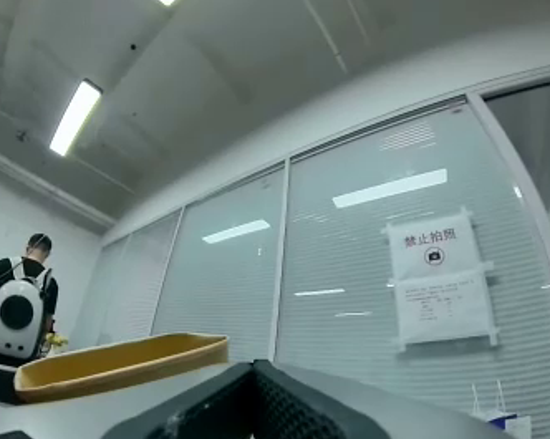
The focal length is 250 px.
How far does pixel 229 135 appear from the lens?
7.476ft

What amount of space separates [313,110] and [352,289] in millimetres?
1289

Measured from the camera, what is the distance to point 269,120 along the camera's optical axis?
78.31 inches

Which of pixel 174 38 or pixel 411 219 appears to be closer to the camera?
pixel 411 219

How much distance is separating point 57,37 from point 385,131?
10.645 feet

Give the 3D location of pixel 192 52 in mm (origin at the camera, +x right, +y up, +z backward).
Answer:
(-743, 1596, -2082)

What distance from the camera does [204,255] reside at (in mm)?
1571

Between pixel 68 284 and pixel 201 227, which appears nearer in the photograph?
pixel 201 227

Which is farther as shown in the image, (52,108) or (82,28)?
(52,108)

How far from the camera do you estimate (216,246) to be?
1.551m

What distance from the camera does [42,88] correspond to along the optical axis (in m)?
2.232

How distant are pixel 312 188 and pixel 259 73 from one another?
1577mm

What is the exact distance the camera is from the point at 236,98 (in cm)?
246.9

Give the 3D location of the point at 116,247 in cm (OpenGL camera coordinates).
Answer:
(-191.4, -32.2, -269.3)

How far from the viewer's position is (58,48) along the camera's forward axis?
1902mm

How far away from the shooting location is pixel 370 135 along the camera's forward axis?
50.99 inches

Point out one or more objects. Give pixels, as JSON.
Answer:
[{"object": "container", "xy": [123, 365]}]

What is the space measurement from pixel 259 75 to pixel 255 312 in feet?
7.088
